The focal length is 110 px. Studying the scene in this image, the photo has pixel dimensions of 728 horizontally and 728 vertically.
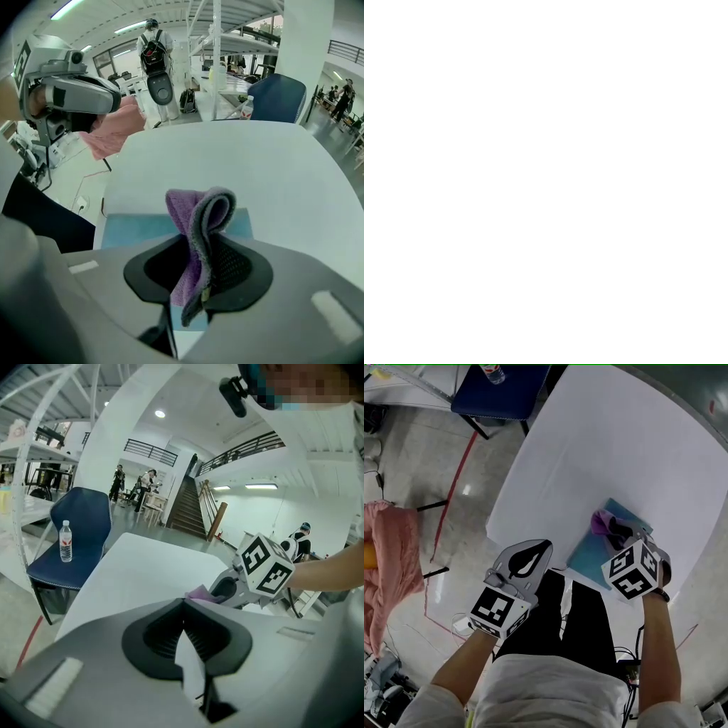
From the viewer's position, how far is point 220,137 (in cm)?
22.9

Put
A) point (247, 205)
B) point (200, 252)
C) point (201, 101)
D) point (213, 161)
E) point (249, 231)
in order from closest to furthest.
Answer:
point (200, 252), point (249, 231), point (247, 205), point (213, 161), point (201, 101)

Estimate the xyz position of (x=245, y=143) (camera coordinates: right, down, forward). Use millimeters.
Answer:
(141, -89, 209)

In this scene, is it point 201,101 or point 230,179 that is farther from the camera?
point 201,101

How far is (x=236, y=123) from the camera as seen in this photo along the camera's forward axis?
0.844 feet

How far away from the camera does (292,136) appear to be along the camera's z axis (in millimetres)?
203

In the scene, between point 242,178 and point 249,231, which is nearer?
point 249,231

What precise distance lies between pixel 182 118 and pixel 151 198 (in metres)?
1.912

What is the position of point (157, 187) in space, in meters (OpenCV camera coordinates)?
(-0.042, 0.009, 0.182)

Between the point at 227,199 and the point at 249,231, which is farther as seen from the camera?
the point at 249,231

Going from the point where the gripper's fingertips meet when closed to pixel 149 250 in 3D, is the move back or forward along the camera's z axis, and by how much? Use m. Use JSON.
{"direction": "back", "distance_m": 0.039}

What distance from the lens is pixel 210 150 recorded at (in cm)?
21.1

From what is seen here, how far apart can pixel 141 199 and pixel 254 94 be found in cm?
89.5

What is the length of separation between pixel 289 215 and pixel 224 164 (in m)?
0.143

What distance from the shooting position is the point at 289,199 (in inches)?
4.95

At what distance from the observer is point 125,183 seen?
19.9 cm

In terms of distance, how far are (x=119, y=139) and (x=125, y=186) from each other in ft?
2.794

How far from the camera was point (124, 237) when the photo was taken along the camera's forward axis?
14.1cm

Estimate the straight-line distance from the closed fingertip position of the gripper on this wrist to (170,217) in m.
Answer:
0.048

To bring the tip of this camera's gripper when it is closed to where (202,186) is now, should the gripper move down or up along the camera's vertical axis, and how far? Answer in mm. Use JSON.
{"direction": "up", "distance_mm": 44}

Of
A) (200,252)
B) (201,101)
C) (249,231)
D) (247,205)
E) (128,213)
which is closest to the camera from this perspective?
(200,252)

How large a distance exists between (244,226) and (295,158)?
8.61 inches

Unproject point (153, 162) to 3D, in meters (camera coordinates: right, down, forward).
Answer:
(-0.059, -0.039, 0.216)

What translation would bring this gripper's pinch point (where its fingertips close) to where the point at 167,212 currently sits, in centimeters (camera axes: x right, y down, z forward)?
(-3.1, -0.6, 4.6)

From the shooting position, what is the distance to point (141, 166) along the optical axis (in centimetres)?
21.6

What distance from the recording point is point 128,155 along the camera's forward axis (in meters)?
0.245

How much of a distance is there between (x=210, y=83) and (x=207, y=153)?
108.2cm
